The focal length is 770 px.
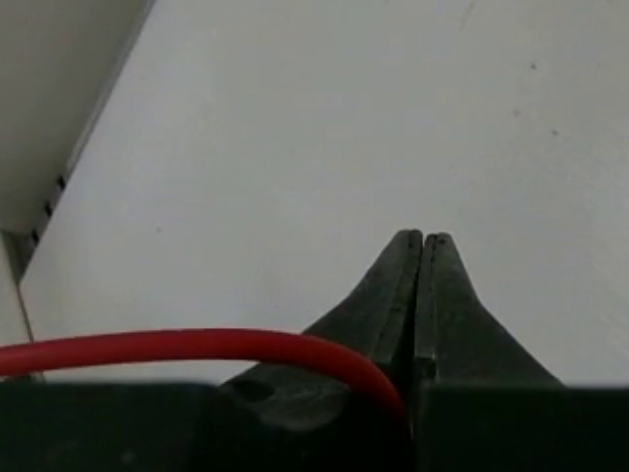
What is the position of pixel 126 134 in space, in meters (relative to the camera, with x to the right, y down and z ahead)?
(-0.145, -0.081, 0.634)

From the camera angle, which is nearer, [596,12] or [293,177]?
[596,12]

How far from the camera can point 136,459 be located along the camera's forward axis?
3.5 cm

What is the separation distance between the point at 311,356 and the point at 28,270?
0.69 meters

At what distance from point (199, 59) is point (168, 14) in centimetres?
9.1

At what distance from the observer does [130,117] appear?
63.7cm

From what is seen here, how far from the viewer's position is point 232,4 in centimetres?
54.3

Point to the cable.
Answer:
(103,353)

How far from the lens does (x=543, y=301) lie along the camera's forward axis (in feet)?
0.92

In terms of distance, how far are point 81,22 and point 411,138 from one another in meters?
0.48

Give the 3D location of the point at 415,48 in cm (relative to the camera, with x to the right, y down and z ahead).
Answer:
(4.9, -9.2, 37.2)

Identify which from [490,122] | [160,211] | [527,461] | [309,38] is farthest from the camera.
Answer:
[160,211]

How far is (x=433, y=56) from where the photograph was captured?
360 millimetres

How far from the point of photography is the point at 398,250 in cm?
13.2

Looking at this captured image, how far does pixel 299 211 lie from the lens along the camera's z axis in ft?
1.38

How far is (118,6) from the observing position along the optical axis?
0.73 metres

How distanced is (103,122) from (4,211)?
0.588ft

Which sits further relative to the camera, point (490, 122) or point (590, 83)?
point (490, 122)
